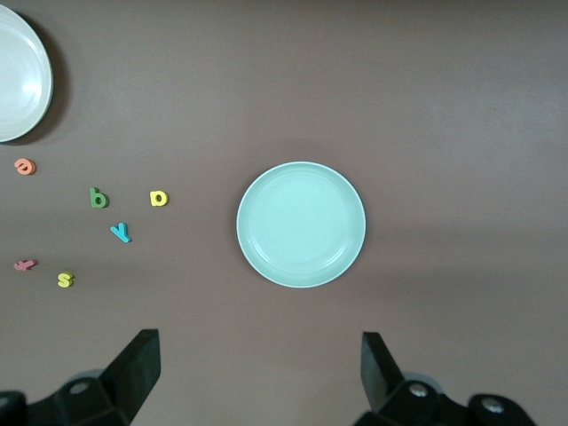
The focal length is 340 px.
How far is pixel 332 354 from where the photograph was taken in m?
0.591

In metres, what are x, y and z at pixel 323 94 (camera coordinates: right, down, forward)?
(0.057, -0.182, 0.519)

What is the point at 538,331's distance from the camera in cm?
57.5

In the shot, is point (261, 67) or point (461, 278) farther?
point (461, 278)

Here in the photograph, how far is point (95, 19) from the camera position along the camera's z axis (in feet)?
1.669

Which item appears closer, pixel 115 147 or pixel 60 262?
pixel 115 147

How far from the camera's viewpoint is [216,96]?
0.523 meters

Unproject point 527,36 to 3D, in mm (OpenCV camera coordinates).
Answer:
(355, -261, 501)

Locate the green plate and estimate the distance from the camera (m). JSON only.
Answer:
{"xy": [301, 224], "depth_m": 0.548}

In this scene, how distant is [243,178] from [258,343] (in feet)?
0.933

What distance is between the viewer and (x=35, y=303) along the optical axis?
58.8cm

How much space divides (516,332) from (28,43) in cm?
89.6

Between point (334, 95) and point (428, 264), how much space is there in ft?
1.014

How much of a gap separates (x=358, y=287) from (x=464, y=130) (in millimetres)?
297

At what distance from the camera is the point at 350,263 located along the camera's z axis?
1.776 ft

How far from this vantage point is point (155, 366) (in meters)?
0.145

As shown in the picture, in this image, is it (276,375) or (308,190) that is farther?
(276,375)

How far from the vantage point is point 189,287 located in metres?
0.577
